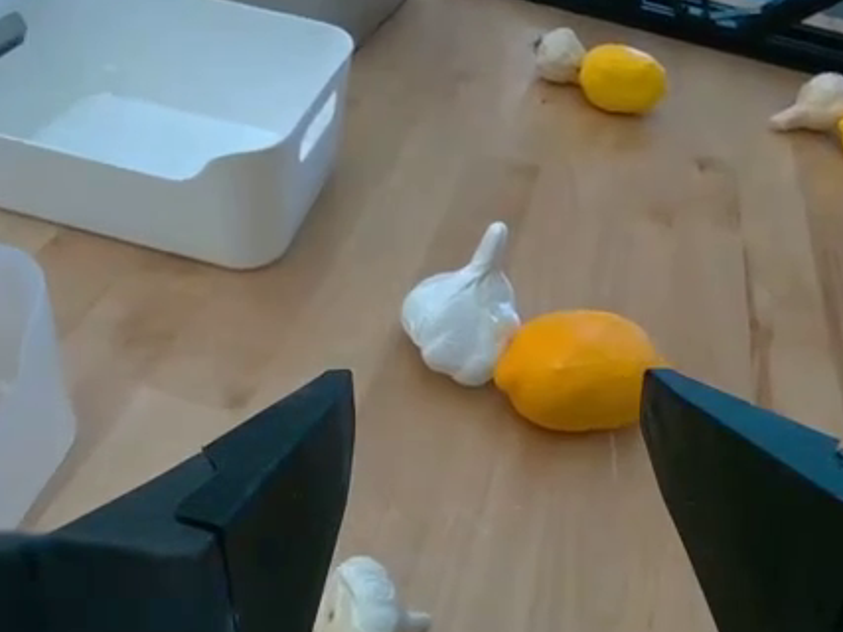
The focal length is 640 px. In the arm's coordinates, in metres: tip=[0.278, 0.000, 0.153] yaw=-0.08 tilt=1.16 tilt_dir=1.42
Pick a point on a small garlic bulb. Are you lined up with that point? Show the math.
Small garlic bulb: at (372, 599)
Where the gripper would land if lowered straight down: below the image
Offset right in the image ≈ -0.012 m
Offset up in the image ≈ 0.016 m
Image right, in the arm's axes = (cos(yaw), sin(yaw)) = (cos(-0.08), sin(-0.08)) = (0.997, -0.080)
Image up, in the arm's axes = (-sin(yaw), cos(yaw)) = (0.080, 0.997)
Move = offset right · image right + offset up · image up = -0.012 · (0.997, -0.080) + 0.016 · (0.080, 0.997) = (-0.011, 0.017) m
Target = tip + move = (0.278, 0.000) + (-0.011, 0.017) = (0.267, 0.017) m
Length of the move = √((-0.011)² + 0.017²) = 0.02025 m
Lined up (within 0.02 m)? 0.02025 ≥ 0.02, so no
